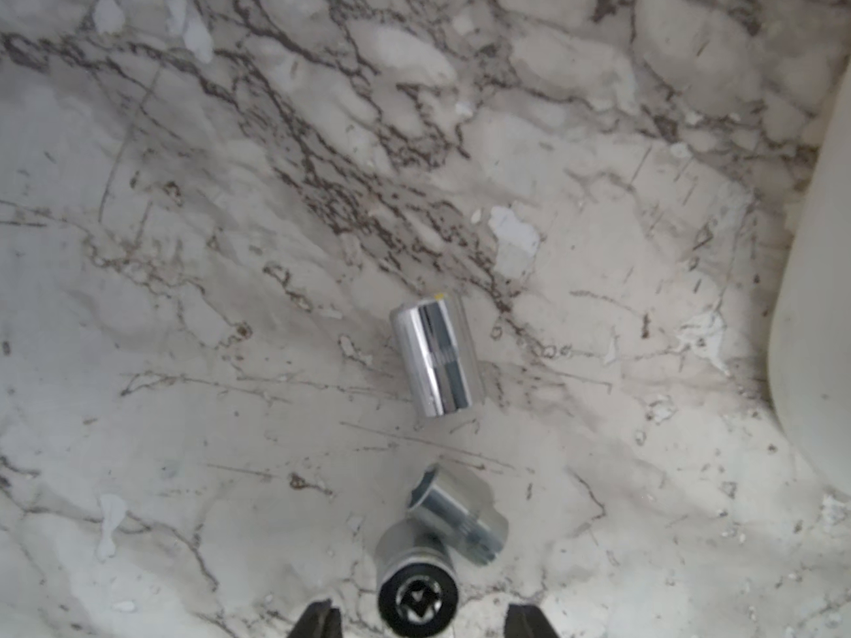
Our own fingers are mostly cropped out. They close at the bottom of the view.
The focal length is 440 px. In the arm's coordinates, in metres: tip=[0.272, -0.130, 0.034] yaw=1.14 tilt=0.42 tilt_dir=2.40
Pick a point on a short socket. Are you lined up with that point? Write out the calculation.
Short socket: at (417, 586)
Where the gripper would land: (416, 605)
Offset right in the picture ≈ 0.000 m
Offset up in the picture ≈ 0.004 m
Picture right, in the arm's axes = (cos(yaw), sin(yaw)) = (cos(1.14), sin(1.14)) = (0.418, 0.909)
Picture up, in the arm's axes = (-sin(yaw), cos(yaw)) = (-0.909, 0.418)
Move = offset right * picture right + offset up * picture up = 0.000 * (0.418, 0.909) + 0.004 * (-0.909, 0.418) = (-0.004, 0.002) m
New position = tip + move = (0.272, -0.130) + (-0.004, 0.002) = (0.268, -0.128) m
Length of the move = sqrt((-0.004)^2 + 0.002^2) = 0.004 m
Lined up (within 0.02 m)? 0.004 < 0.02, so yes
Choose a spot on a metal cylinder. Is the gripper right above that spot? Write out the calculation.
Metal cylinder: at (451, 496)
Where the gripper would land: (416, 605)
Offset right in the picture ≈ 0.010 m
Offset up in the picture ≈ 0.022 m
Picture right, in the arm's axes = (cos(yaw), sin(yaw)) = (cos(1.14), sin(1.14)) = (0.418, 0.909)
Picture up, in the arm's axes = (-sin(yaw), cos(yaw)) = (-0.909, 0.418)
Move = offset right * picture right + offset up * picture up = 0.010 * (0.418, 0.909) + 0.022 * (-0.909, 0.418) = (-0.016, 0.018) m
New position = tip + move = (0.272, -0.130) + (-0.016, 0.018) = (0.256, -0.112) m
Length of the move = sqrt((-0.016)^2 + 0.018^2) = 0.024 m
Lined up (within 0.02 m)? 0.024 >= 0.02, so no
